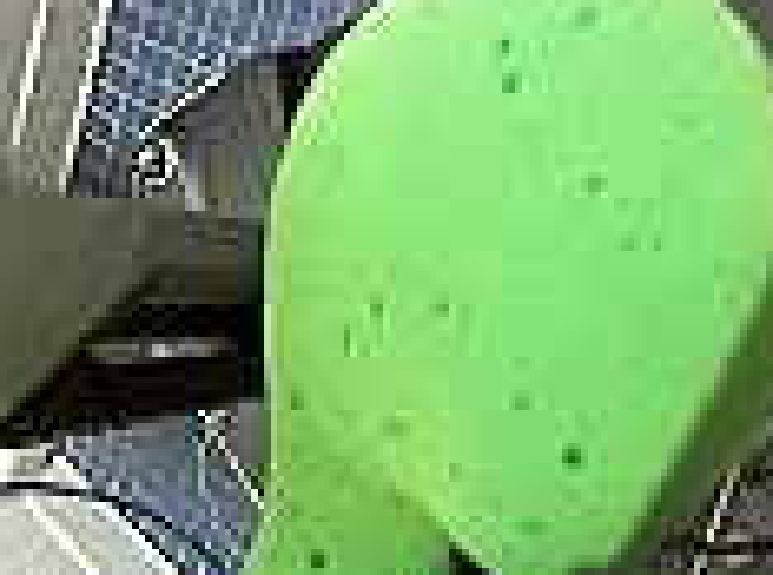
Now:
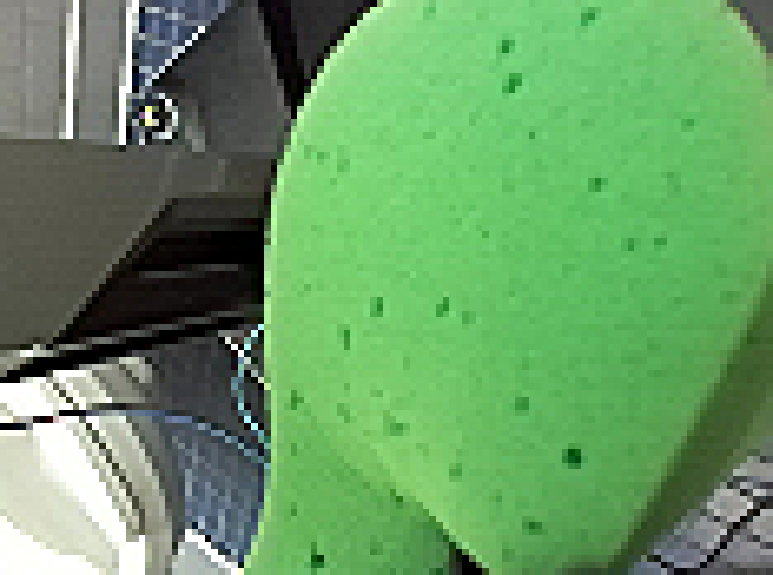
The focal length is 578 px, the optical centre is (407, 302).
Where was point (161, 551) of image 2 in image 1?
out of view
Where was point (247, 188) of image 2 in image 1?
[240, 265]
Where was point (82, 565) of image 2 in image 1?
out of view
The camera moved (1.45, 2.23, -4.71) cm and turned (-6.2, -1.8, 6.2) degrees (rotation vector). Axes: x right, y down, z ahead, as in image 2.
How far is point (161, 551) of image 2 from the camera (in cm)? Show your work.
Same point in image 1: out of view, so can't triangulate
Depth ~ 72.9 cm
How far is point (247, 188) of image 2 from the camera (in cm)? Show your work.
Same point in image 1: (240, 265)
Lens distortion: small
Corrected for the turn = (240, 265) rotated by (6.2, 1.8, -6.2) degrees = (251, 220)
Shift in y = 220 - 188 = 32 px
Pixels from centre = 220 - 302 = -82 px
Depth = (focal length * move down - pixels from centre * move ahead) / shift = (578 * 2.23 - (-82) * (-4.71)) / 32 = (1288.94 - 386.22) / 32 = 902.72 / 32 = 28.2 cm
